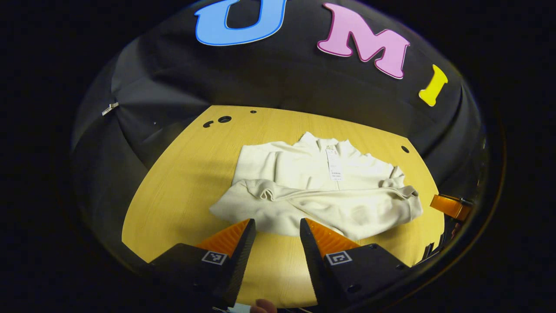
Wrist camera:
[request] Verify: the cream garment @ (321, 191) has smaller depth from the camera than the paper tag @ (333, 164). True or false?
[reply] true
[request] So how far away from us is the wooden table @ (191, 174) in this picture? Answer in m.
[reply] 0.311 meters
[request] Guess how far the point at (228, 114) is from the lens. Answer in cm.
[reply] 54.3 centimeters
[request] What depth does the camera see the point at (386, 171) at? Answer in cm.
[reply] 35.3 centimeters
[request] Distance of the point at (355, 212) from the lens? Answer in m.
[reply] 0.246 meters
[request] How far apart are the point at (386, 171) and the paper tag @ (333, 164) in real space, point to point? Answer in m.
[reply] 0.204 meters
